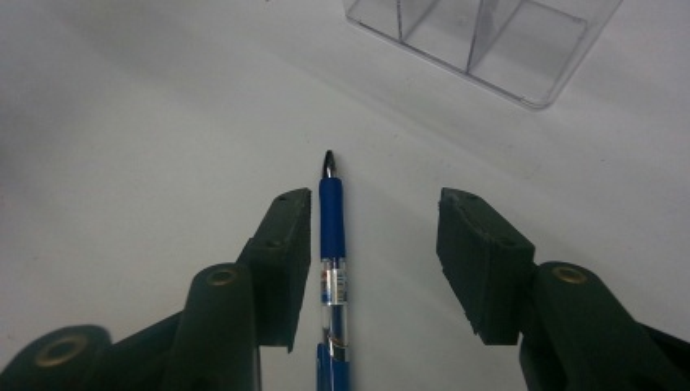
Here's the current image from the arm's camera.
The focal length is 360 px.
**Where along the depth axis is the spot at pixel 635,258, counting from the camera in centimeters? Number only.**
14.3

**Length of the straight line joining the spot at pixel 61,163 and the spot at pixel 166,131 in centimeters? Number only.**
7.5

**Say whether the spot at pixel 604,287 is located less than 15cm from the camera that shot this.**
Yes.

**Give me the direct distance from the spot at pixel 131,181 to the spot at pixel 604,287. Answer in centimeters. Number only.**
22.6

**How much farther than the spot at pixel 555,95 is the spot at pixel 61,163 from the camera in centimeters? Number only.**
5.3

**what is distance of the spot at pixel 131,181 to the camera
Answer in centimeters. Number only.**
20.7

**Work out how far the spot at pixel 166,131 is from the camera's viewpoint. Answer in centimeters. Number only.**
21.3

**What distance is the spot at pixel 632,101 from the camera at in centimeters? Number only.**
16.1

